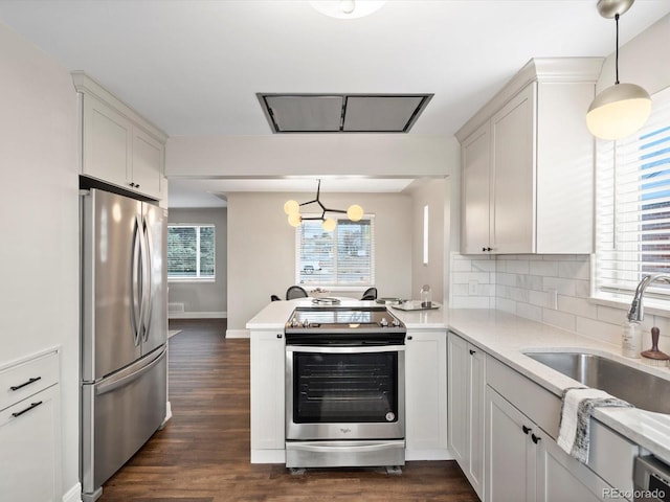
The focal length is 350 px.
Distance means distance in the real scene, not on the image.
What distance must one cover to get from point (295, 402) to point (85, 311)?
138cm

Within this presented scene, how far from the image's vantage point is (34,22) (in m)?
1.56

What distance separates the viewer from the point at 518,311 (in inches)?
106

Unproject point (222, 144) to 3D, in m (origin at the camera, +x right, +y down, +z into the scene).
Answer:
(-0.96, -0.91, 3.03)

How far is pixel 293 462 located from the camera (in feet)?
7.64

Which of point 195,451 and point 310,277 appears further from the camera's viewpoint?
point 310,277

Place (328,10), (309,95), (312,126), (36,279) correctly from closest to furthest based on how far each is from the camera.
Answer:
(328,10)
(36,279)
(309,95)
(312,126)

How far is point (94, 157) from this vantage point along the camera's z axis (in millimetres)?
2133

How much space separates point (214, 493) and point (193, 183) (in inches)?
172

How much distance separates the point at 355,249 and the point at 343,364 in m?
4.35

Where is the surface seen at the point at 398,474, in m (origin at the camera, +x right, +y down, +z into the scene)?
(0.42, 1.47, 2.34)

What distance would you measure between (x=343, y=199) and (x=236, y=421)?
4298 mm

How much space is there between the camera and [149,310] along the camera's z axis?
259 cm

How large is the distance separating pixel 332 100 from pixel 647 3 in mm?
1564

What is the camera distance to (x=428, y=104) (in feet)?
7.84

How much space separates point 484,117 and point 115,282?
8.79 feet

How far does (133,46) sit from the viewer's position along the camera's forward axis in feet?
5.69

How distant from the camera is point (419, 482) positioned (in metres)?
2.25

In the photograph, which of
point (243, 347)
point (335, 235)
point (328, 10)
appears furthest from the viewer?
point (335, 235)

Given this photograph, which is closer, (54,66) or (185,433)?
(54,66)

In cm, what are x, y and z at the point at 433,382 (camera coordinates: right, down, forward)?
(68, 90, 244)

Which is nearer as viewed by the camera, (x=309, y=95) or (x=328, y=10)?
(x=328, y=10)

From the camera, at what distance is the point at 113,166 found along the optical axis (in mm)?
2316
